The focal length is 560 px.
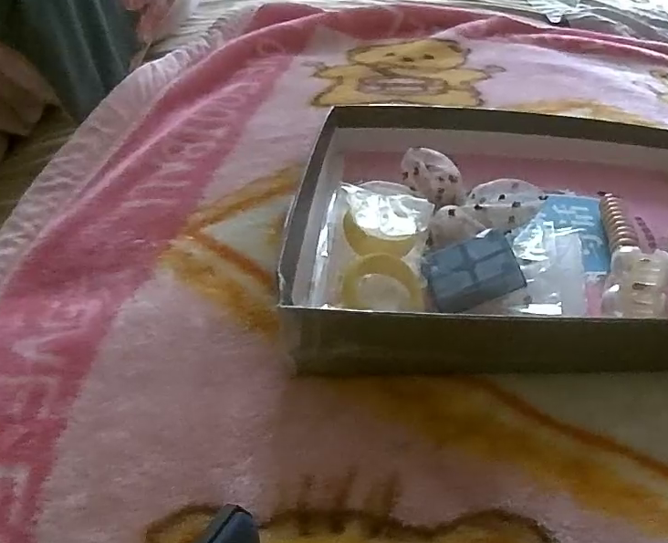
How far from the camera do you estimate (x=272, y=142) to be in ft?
1.484

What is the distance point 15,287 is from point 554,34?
0.679 meters

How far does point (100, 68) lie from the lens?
18.79 inches

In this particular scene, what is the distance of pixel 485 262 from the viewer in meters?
0.255

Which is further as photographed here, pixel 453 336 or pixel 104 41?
pixel 104 41

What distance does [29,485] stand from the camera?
219mm

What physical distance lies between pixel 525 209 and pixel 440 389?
0.122 metres

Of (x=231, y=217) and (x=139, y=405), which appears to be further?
(x=231, y=217)

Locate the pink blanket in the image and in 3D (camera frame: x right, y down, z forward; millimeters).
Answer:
[27,418], at (-160, 64, 250)

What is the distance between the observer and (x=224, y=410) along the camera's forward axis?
0.242 m

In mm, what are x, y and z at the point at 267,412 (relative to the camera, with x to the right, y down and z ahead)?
(-30, 59, 238)

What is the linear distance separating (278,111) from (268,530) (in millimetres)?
390

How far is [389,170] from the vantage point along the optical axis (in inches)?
15.65

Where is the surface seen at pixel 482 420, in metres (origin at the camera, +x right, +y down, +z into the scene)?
(0.061, 0.062, 0.224)

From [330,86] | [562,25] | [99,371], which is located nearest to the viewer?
[99,371]

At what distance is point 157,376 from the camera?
263 millimetres

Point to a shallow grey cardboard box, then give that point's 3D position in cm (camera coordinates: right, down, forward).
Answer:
[558,349], at (9.8, 3.3, 23.1)

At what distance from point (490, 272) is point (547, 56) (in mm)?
488

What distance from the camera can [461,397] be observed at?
0.772 ft

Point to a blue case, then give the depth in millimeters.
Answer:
(471,268), 257 millimeters
